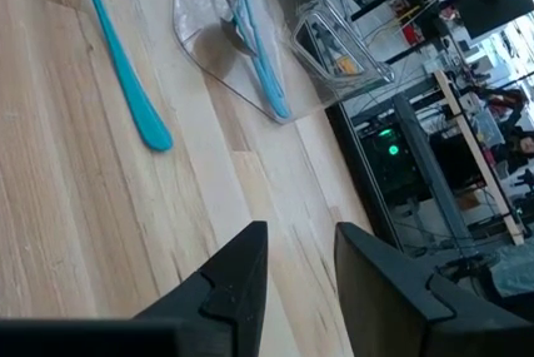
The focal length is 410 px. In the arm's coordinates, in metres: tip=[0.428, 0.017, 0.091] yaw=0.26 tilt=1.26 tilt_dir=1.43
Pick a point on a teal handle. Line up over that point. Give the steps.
Teal handle: at (151, 127)
Where the gripper would land: (82, 330)
Gap right in the image ≈ 0.004 m
Gap up in the image ≈ 0.117 m
Image right, in the arm's axes = (cos(yaw), sin(yaw)) = (cos(0.26), sin(0.26)) = (0.966, 0.257)
Image up, in the arm's axes = (-sin(yaw), cos(yaw)) = (-0.257, 0.966)
Move = gap right * image right + gap up * image up = 0.004 * (0.966, 0.257) + 0.117 * (-0.257, 0.966) = (-0.026, 0.114) m
New position = tip + move = (0.428, 0.017) + (-0.026, 0.114) = (0.402, 0.131) m
Distance to move = sqrt((-0.026)^2 + 0.114^2) = 0.117 m
Lined up before moving (within 0.02 m)? 0.117 >= 0.02, so no
